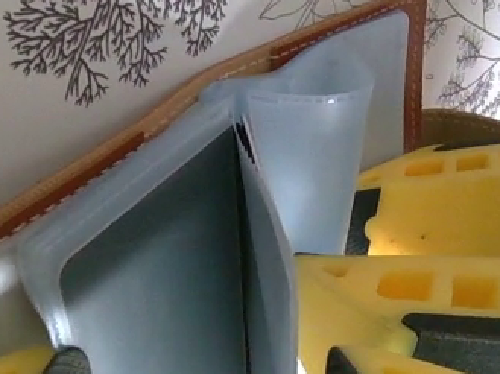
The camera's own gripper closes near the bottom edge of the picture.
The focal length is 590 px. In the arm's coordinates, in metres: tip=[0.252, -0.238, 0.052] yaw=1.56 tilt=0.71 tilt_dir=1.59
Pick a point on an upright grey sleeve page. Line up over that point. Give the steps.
Upright grey sleeve page: at (157, 294)
Spot straight below the gripper: (134, 315)
Offset right in the image ≈ 0.007 m
Offset up in the image ≈ 0.001 m
Image right, in the arm's axes = (cos(yaw), sin(yaw)) = (cos(1.56), sin(1.56)) = (0.011, 1.000)
Image up, in the arm's axes = (-sin(yaw), cos(yaw)) = (-1.000, 0.011)
Move = offset right · image right + offset up · image up = 0.007 · (0.011, 1.000) + 0.001 · (-1.000, 0.011) = (-0.001, 0.007) m
Target = tip + move = (0.252, -0.238) + (-0.001, 0.007) = (0.251, -0.231) m
Distance to move = √((-0.001)² + 0.007²) = 0.007 m
Lined up before the move (within 0.02 m)? 0.007 < 0.02, so yes
